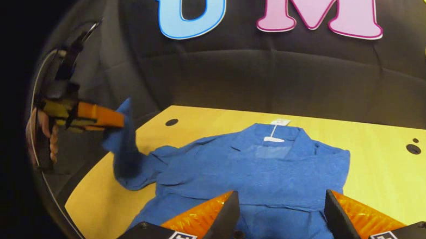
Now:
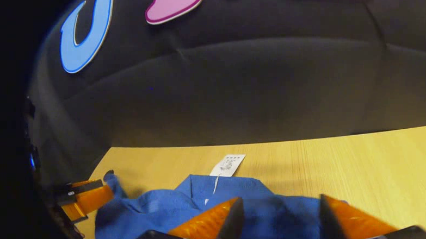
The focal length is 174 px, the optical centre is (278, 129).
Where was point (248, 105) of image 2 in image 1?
[302, 90]
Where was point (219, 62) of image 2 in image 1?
[294, 63]
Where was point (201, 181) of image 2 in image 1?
[262, 127]
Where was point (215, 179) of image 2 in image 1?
[273, 126]
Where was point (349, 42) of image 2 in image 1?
[362, 65]
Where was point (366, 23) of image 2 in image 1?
[373, 56]
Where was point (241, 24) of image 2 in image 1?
[311, 46]
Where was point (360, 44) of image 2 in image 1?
[368, 67]
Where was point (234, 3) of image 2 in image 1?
[309, 33]
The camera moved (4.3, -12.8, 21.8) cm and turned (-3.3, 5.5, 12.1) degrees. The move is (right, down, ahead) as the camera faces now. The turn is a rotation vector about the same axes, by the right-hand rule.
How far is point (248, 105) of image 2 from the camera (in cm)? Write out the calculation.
In image 1: (302, 90)
Lens distortion: too large to triangulate
Depth by eye ≈ 30.5 cm
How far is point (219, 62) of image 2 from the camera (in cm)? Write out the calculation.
In image 1: (294, 63)
Lens distortion: too large to triangulate
Depth by eye ≈ 24.2 cm
